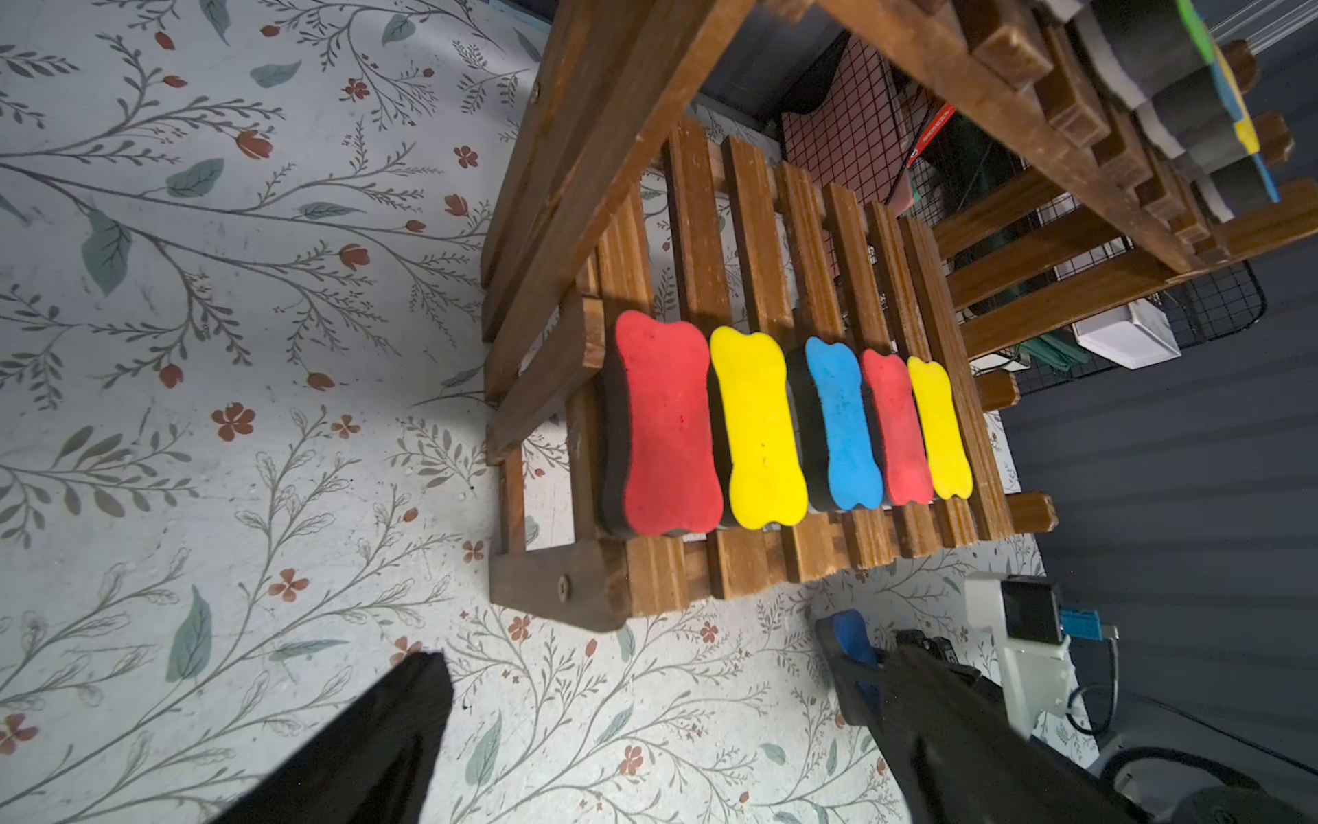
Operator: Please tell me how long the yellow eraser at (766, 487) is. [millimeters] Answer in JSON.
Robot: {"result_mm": 66}
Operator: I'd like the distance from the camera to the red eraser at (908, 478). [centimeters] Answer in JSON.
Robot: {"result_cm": 20.8}
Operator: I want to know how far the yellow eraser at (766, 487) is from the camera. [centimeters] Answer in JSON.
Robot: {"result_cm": 16.5}
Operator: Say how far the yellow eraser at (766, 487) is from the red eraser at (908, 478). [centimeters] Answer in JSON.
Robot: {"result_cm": 8.6}
